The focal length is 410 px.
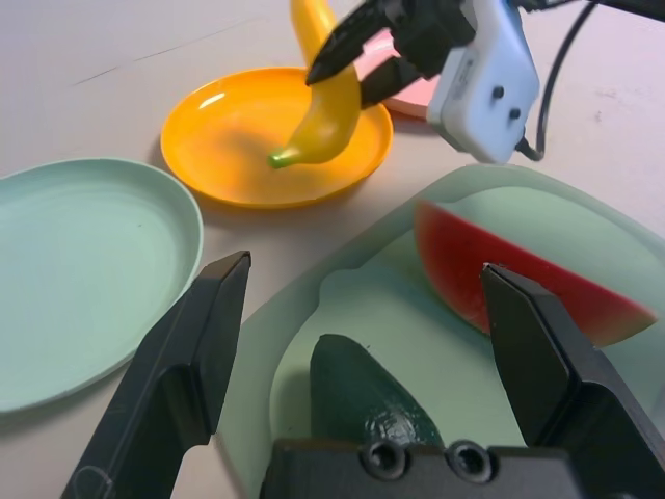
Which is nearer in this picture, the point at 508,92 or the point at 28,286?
the point at 508,92

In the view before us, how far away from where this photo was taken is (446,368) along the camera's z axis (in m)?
0.242

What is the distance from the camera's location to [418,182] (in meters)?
0.349

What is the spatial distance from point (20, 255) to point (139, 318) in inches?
4.76

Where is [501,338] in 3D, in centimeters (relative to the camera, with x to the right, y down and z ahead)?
(4.6, 2.3, 11.1)

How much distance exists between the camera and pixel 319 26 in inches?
11.10

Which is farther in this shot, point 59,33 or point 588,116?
point 59,33

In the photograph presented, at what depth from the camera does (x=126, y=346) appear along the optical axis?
25.6 centimetres

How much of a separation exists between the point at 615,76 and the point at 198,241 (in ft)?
1.547

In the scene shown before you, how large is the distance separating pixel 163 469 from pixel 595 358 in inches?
3.42

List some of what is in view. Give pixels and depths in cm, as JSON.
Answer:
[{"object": "curved yellow banana", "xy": [327, 105], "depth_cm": 29.6}]

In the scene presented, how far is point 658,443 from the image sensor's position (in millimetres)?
66

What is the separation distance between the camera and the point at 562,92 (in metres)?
0.429

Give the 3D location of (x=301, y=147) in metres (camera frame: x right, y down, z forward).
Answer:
(-0.023, -0.080, 0.315)

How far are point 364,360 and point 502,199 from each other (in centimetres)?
20.9

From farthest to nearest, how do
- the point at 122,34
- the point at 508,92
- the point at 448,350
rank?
1. the point at 122,34
2. the point at 448,350
3. the point at 508,92

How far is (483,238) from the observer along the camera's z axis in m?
0.217

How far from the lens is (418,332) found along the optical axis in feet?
0.847
